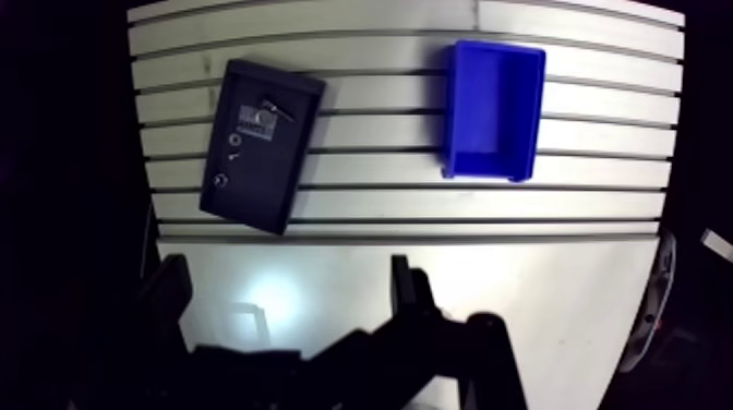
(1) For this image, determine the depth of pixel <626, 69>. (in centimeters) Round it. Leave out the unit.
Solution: 46
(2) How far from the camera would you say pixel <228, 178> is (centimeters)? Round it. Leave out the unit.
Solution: 55
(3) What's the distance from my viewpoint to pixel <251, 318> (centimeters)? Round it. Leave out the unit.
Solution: 64
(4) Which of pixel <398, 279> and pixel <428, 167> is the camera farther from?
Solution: pixel <428, 167>
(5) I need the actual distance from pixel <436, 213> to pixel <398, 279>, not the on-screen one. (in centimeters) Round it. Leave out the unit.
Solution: 43
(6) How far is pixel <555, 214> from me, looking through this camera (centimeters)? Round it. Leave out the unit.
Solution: 55
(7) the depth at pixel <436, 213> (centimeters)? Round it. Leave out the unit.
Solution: 56
